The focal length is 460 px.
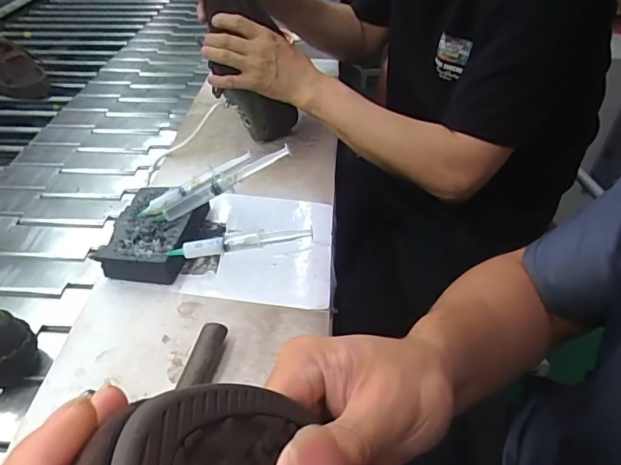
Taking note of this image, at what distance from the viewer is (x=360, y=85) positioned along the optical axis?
2304 millimetres

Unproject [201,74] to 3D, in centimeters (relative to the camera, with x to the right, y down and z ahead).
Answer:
(-24.3, -35.4, 102.1)

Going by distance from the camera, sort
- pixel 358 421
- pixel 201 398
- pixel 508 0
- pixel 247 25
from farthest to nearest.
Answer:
pixel 247 25 > pixel 508 0 > pixel 358 421 > pixel 201 398

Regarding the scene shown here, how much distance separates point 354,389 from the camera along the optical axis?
216 millimetres

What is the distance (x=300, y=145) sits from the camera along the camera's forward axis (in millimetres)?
700

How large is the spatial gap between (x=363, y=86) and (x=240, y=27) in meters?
1.824

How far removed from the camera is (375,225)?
0.794 metres

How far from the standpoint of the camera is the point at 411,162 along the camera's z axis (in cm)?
57.6

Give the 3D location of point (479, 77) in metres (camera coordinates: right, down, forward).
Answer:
(0.209, -0.191, 0.564)

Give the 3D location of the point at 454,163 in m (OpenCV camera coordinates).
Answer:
(0.179, -0.086, 0.567)

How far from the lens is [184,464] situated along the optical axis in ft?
0.422

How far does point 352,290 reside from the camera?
2.794 feet

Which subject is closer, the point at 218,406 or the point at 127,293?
the point at 218,406

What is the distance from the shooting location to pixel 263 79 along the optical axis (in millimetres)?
617

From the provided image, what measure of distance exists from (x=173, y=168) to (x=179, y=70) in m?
0.492

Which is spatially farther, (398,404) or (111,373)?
(111,373)

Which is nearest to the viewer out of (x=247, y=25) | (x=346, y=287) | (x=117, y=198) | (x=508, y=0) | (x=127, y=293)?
(x=127, y=293)

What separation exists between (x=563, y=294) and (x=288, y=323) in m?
0.245

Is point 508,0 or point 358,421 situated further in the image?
point 508,0

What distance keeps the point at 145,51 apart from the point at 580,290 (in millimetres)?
1114

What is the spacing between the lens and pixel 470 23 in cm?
61.4

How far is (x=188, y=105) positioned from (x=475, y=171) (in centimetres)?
60.9

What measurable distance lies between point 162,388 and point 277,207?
0.269m
